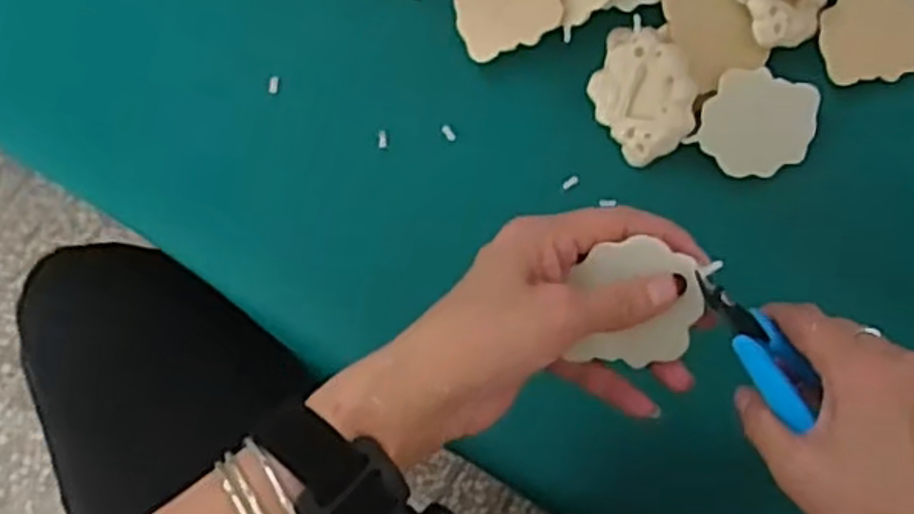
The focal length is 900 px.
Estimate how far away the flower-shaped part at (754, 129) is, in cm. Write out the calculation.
Opposite edges: (687, 140), (812, 140)
Physical size ≈ 6.8 cm
Size in the image = 812 − 687 = 125 px
Depth = focal length × physical size ÷ size in the image = 900 × 6.8 ÷ 125 = 49.0 cm
